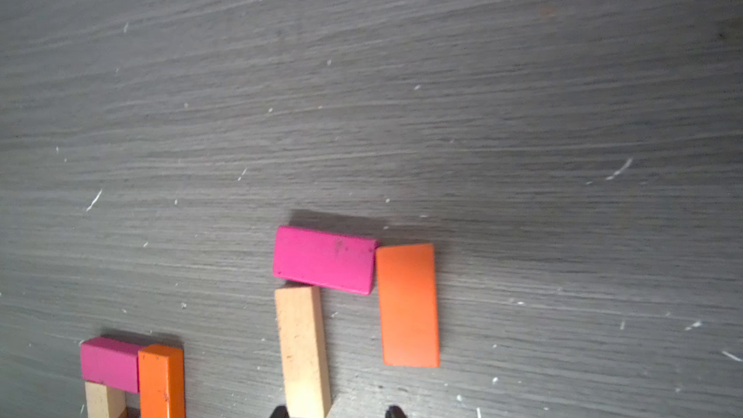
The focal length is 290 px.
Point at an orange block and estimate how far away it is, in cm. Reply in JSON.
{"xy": [406, 274], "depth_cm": 15.1}
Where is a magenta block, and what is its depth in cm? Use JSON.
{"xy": [315, 257], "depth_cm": 16.6}
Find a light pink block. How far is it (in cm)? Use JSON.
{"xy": [109, 356], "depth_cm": 22.2}
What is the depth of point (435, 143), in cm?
15.7
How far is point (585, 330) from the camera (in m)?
0.143
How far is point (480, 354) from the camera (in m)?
0.158
